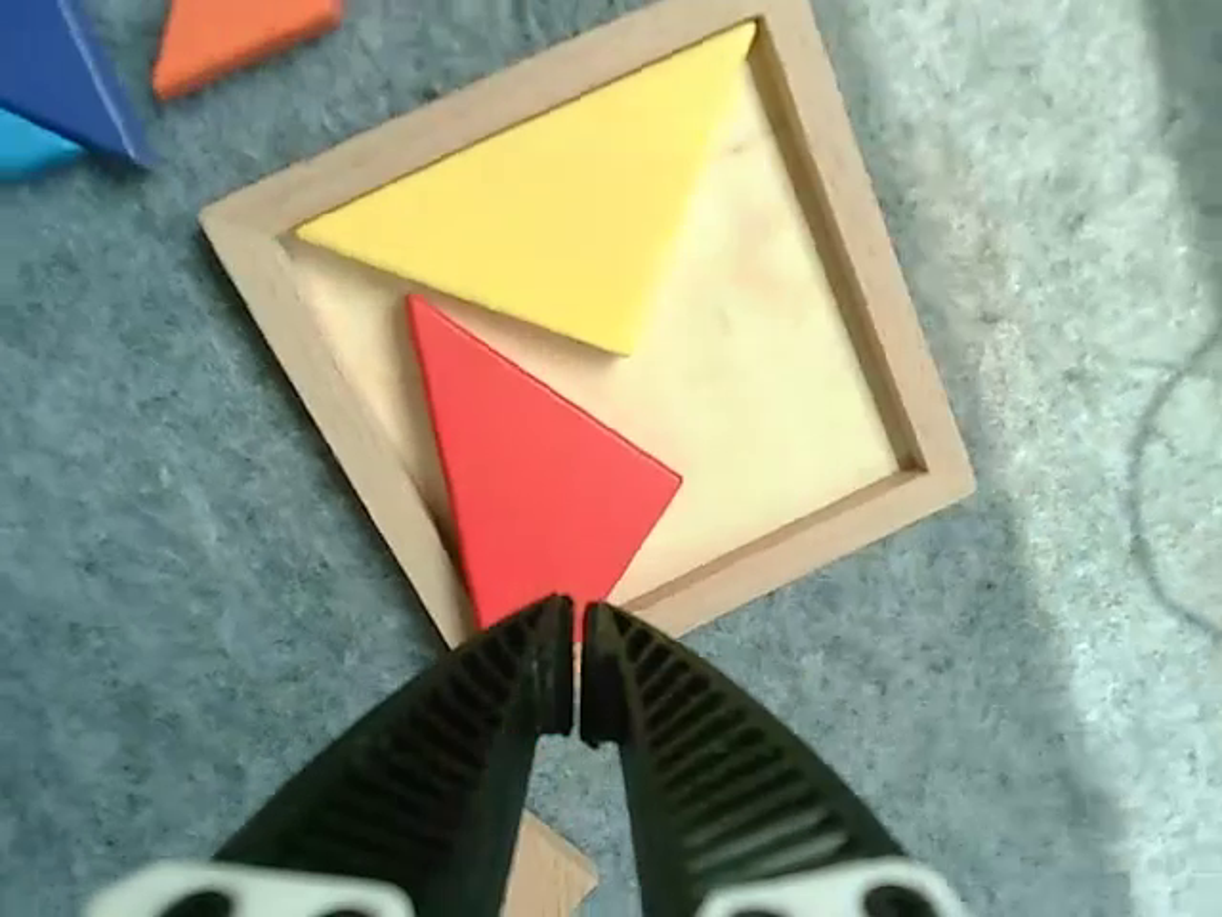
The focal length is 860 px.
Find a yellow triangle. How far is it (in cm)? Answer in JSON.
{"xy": [556, 213], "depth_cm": 16.6}
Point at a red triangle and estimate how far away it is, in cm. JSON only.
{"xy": [529, 480], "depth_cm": 17.8}
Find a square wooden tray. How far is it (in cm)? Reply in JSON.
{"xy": [879, 287], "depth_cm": 18.0}
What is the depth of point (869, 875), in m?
0.075
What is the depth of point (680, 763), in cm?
9.2
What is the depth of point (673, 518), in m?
0.192
